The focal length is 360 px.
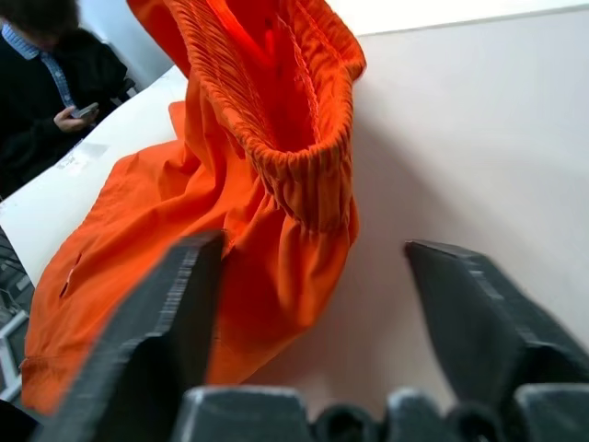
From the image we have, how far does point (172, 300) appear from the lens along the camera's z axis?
0.066m

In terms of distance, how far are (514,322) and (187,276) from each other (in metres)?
0.059

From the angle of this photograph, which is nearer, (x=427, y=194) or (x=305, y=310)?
(x=305, y=310)

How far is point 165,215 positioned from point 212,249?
17.6 cm

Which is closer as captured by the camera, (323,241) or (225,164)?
(323,241)

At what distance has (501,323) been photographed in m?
0.064

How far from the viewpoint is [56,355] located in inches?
8.41

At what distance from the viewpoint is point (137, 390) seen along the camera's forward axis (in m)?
0.063

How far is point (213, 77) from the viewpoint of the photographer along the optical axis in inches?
4.97

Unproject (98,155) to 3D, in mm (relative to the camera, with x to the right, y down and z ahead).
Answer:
(-275, -92, 517)

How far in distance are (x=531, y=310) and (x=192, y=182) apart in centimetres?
22.0

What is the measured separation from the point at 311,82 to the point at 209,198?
118 millimetres

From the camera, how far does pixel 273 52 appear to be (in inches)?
6.78

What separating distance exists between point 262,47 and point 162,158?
6.20 inches

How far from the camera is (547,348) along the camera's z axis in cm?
6.0

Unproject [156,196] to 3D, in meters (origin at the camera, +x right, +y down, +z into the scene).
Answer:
(-0.103, -0.018, 0.281)

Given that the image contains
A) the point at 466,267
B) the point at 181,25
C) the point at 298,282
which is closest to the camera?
the point at 466,267

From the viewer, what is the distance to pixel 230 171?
0.723ft

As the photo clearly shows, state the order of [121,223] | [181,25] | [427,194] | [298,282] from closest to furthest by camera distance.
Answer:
[298,282] → [181,25] → [427,194] → [121,223]

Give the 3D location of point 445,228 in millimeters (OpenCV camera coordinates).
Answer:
(76, 5, 178)

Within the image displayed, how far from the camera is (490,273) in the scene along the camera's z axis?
0.072 m

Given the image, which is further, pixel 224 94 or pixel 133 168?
pixel 133 168
